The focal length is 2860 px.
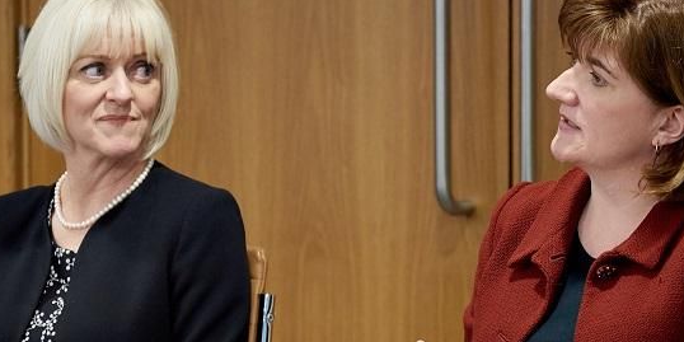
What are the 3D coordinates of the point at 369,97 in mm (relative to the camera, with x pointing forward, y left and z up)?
(6351, -61, 164)

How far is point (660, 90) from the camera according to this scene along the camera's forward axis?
12.5 ft

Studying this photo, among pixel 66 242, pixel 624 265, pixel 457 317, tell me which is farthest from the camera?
pixel 457 317

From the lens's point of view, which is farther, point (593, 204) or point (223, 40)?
point (223, 40)

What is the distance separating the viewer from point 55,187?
480 centimetres

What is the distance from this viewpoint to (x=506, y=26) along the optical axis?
19.8ft

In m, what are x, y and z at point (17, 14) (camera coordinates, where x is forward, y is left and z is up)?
(7.07, 0.80, 0.39)

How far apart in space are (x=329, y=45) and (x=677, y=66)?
272 cm

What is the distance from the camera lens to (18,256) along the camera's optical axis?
4581 mm

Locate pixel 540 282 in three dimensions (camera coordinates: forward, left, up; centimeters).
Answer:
(401, -28, -16)

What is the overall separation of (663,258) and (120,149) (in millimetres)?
1142

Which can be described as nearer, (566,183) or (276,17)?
(566,183)

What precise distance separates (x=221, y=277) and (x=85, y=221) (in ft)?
1.19

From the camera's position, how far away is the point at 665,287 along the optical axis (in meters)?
3.67

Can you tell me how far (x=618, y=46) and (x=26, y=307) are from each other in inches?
44.0

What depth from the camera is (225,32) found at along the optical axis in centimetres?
665

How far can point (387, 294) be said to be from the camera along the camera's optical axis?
641cm

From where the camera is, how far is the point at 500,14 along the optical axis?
6057 millimetres

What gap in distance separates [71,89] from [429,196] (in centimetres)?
179

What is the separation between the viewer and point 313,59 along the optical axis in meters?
6.46

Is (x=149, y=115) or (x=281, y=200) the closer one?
(x=149, y=115)

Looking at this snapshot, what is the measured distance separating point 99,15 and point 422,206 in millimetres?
1867

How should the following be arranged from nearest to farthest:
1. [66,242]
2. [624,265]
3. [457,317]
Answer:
[624,265] < [66,242] < [457,317]
